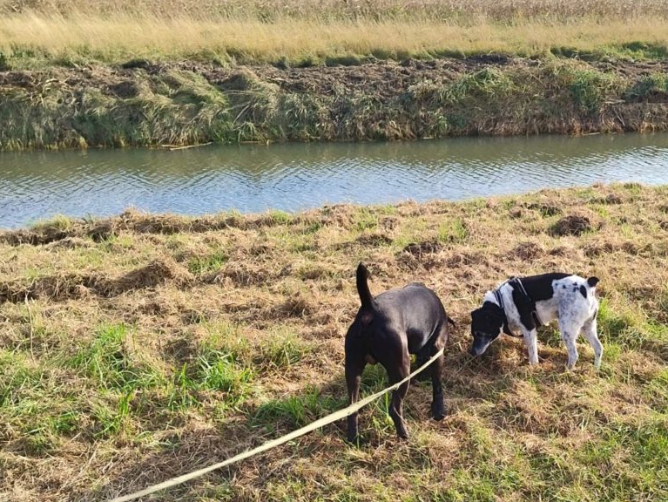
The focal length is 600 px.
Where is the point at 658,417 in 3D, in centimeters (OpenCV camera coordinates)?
(203, 104, 370)

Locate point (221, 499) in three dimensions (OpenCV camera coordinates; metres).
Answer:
(-0.60, 1.33, 3.32)

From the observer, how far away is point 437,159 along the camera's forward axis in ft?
40.9

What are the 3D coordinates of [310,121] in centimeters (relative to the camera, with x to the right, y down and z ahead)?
(-53, -299, 1395)

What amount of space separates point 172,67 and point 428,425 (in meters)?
13.2

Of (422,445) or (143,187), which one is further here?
(143,187)

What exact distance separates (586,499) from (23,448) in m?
3.23

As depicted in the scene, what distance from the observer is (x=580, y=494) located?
10.4 feet

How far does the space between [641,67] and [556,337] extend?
553 inches

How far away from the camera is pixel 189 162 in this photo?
40.6ft

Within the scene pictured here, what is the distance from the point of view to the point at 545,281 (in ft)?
14.3

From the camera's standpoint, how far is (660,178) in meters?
10.7

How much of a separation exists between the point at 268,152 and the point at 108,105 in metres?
3.66

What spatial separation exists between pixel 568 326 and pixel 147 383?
117 inches

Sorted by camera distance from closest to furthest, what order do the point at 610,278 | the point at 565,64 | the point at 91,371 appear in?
the point at 91,371
the point at 610,278
the point at 565,64

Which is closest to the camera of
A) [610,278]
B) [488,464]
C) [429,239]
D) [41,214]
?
[488,464]

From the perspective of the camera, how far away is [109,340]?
4.54 meters

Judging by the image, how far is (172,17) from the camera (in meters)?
17.3

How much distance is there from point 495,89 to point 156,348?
39.5ft

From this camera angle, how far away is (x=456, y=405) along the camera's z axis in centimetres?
399

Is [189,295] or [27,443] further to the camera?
[189,295]

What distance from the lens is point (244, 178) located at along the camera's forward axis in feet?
37.1

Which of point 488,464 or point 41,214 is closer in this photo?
point 488,464
